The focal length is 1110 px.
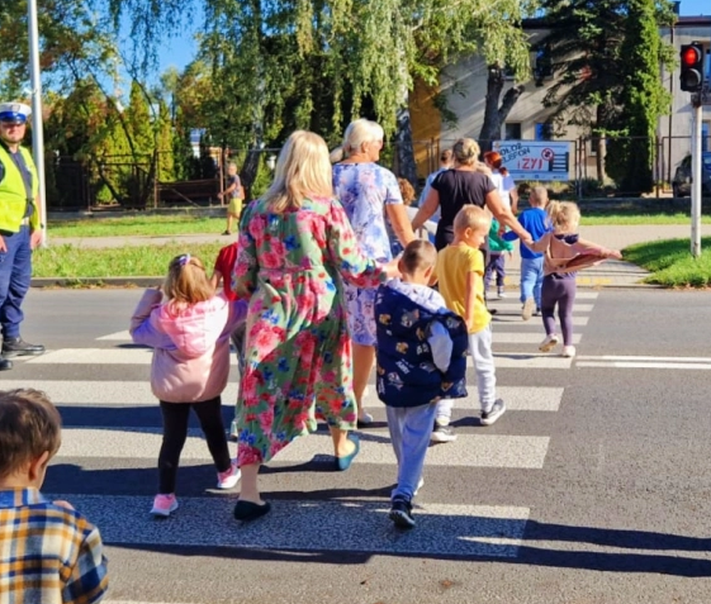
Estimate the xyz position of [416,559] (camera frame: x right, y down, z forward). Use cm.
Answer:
(25, 106, 460)

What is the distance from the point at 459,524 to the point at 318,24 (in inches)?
1000

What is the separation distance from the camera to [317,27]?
95.2 feet

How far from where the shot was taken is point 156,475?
6.08 metres

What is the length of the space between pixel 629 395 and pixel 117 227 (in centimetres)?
2245

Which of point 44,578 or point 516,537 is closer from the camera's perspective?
point 44,578

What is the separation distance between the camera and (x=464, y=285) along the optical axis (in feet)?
20.3

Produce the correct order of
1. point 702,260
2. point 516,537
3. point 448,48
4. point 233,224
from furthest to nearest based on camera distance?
1. point 448,48
2. point 233,224
3. point 702,260
4. point 516,537

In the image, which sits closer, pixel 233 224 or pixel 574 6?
pixel 233 224

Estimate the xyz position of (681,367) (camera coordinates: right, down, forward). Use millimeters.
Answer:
(2554, 518, 8606)

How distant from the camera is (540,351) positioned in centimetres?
951

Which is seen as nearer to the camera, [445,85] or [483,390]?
[483,390]

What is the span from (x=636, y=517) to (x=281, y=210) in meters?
2.13

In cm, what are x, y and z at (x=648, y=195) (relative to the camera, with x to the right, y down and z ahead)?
(932, -339, 3498)

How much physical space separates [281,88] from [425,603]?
86.4 feet

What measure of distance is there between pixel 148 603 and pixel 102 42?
38.1 m

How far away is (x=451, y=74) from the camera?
4424 centimetres

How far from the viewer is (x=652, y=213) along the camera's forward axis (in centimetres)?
3102

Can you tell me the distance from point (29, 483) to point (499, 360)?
7.04 m

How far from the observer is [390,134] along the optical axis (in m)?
30.9

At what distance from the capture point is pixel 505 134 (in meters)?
46.0

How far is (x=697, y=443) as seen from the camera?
627 cm

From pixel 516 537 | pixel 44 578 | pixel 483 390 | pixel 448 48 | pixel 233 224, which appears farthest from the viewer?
pixel 448 48
